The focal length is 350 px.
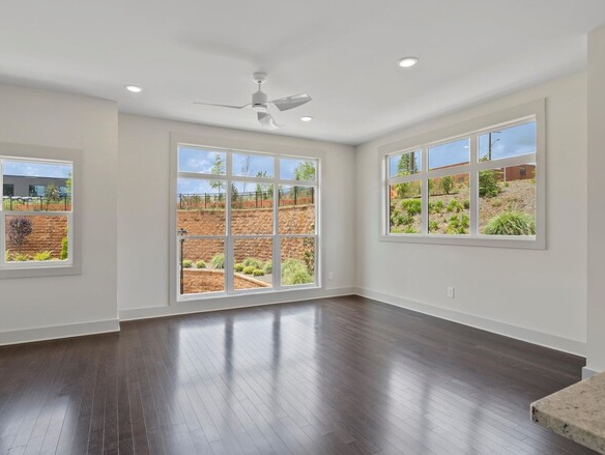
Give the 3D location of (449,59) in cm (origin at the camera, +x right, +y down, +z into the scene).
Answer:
(134, -154, 320)

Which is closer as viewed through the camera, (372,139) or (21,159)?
(21,159)

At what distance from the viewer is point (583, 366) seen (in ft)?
10.6

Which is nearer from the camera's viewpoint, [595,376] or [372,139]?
[595,376]

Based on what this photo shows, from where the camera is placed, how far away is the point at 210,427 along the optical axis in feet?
7.45

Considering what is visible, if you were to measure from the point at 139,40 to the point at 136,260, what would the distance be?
293cm

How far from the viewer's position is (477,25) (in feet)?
8.71

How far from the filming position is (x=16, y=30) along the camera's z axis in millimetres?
2733

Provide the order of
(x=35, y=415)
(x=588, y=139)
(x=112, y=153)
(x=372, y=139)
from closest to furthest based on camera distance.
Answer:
(x=35, y=415) → (x=588, y=139) → (x=112, y=153) → (x=372, y=139)

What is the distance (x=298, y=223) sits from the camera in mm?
6292

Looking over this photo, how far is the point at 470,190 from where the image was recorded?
4609mm

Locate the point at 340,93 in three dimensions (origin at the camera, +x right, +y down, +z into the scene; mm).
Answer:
(434, -1538, 4025)

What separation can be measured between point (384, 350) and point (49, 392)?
9.70 feet

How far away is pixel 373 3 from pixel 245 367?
10.2ft

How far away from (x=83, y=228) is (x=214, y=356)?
7.30ft

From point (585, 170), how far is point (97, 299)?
5492mm

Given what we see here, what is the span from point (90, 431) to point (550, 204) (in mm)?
4523

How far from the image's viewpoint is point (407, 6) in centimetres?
243

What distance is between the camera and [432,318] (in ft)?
16.1

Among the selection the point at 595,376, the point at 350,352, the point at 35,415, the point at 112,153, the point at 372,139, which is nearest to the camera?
the point at 595,376

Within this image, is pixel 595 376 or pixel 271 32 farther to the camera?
pixel 271 32

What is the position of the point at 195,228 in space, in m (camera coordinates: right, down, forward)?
(-1.64, 0.01, 5.35)

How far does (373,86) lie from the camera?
150 inches
